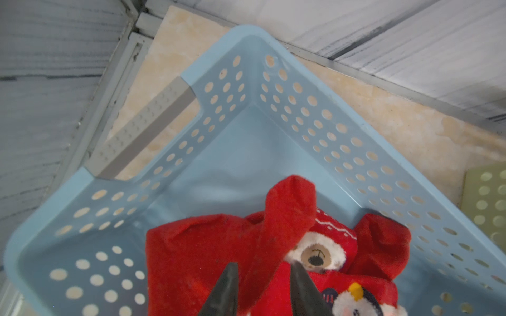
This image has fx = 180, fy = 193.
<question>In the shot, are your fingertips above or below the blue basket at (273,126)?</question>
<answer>In the shot, the fingertips are below the blue basket at (273,126).</answer>
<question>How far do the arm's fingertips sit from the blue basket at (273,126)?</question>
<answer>138 mm from the fingertips.</answer>
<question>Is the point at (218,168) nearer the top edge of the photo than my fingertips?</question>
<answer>Yes.</answer>
